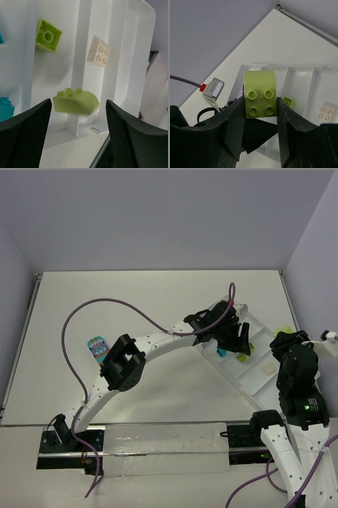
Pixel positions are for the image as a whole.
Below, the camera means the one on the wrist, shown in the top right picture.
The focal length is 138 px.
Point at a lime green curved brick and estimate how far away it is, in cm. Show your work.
Location: (260, 89)
Endpoints: (259, 70), (261, 117)
Span in pixels = √((261 − 259)² + (117 − 70)²) = 47 px
True span ≈ 4.7 cm
Distance = focal length × true span / span in pixels = 138 × 4.7 / 47 = 13.8 cm
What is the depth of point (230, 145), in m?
0.08
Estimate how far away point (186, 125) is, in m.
0.21
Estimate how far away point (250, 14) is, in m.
0.62
